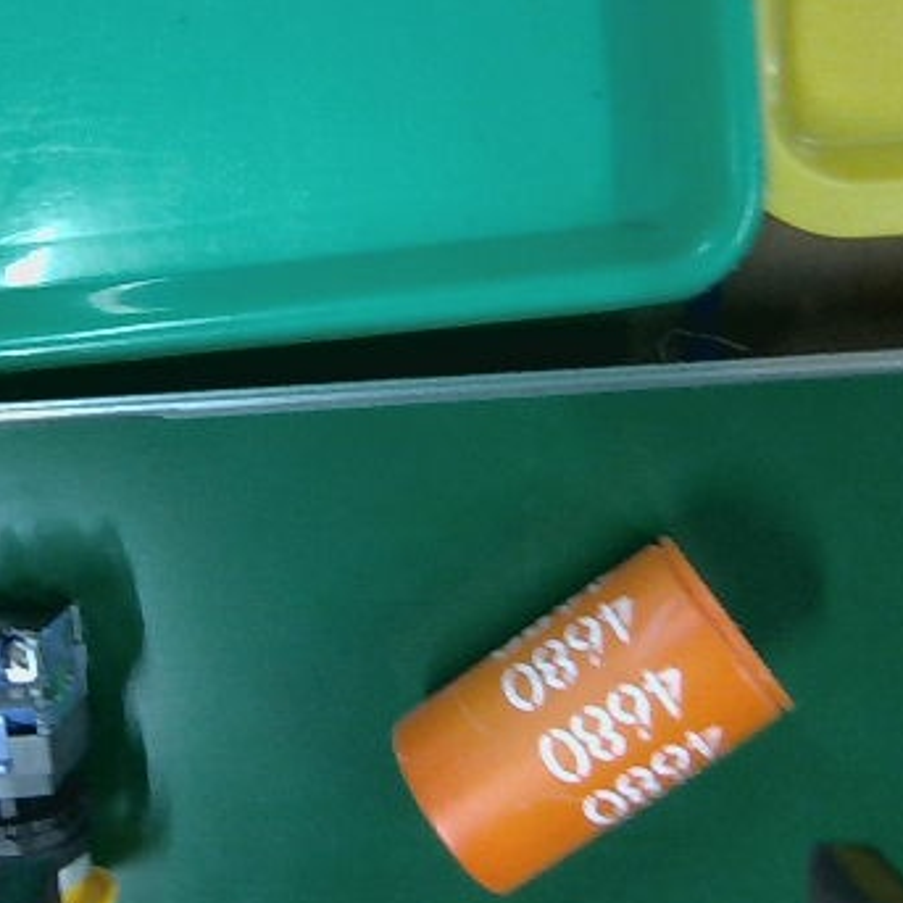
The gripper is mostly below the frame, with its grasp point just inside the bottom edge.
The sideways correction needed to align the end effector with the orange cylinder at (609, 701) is 4.6 centimetres to the right.
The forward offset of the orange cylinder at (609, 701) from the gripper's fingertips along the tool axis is 10.2 centimetres.
